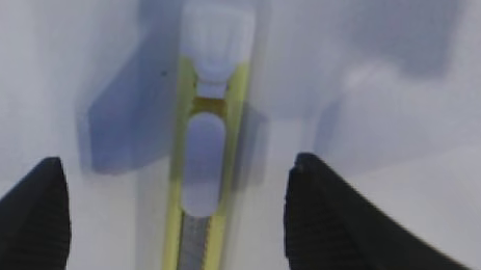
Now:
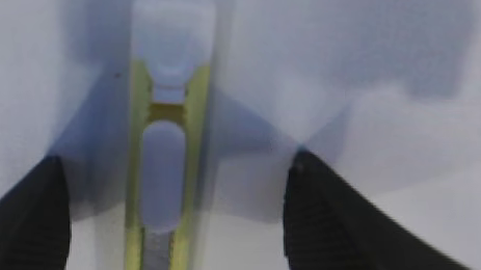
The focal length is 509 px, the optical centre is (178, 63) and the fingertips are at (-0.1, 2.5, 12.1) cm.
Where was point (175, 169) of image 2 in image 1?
[215, 156]
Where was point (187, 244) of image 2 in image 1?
[223, 227]
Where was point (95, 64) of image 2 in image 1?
[145, 62]
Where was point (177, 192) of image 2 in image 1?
[216, 180]
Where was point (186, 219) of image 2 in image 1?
[223, 204]
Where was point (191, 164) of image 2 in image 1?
[229, 153]
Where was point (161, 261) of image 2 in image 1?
[198, 246]
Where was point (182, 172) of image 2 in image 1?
[221, 160]
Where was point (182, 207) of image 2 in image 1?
[220, 194]
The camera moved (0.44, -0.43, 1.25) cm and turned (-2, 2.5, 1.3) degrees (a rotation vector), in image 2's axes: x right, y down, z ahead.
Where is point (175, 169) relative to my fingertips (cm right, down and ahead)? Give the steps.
Same point in image 1: (215, 156)
Lens distortion: small
Without the rotation = (215, 156) rotated by (2, -2.5, -1.3) degrees = (194, 137)
Shift in y = 137 - 169 = -32 px
Pixels from centre = 137 - 63 = 74 px
Depth = (focal length * move down - pixels from centre * move ahead) / shift = (509 * (-0.43) - 74 * 1.25) / (-32) = (-218.87 - 92.5) / (-32) = -311.37 / (-32) = 9.7 cm
Right of the camera = (x - centre x) * depth / focal length = (175 - 178) * 9.7 / 509 = -0.1 cm
Down from the camera = (y - centre y) * depth / focal length = (169 - 63) * 9.7 / 509 = 2.0 cm
From the fingertips = (right, down, depth) - fingertips = (-0.1, 2.0, 9.7) - (-0.1, 2.5, 12.1) = (0.0, -0.5, -2.4) cm
Between the fingers? maybe
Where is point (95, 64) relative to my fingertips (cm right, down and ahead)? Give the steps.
Same point in image 1: (145, 62)
Lens distortion: small
Without the rotation = (145, 62) rotated by (2, -2.5, -1.3) degrees = (122, 45)
Shift in x = 122 - 95 = 27 px
Pixels from centre = 122 - 178 = -56 px
Depth = (focal length * move right - pixels from centre * move ahead) / shift = (509 * 0.44 - (-56) * 1.25) / 27 = (223.96 - (-70)) / 27 = 293.96 / 27 = 10.9 cm
Right of the camera = (x - centre x) * depth / focal length = (95 - 178) * 10.9 / 509 = -1.8 cm
Down from the camera = (y - centre y) * depth / focal length = (64 - 63) * 10.9 / 509 = 0.0 cm
From the fingertips = (right, down, depth) - fingertips = (-1.8, 0.0, 10.9) - (-0.1, 2.5, 12.1) = (-1.7, -2.5, -1.2) cm
Between the fingers? no
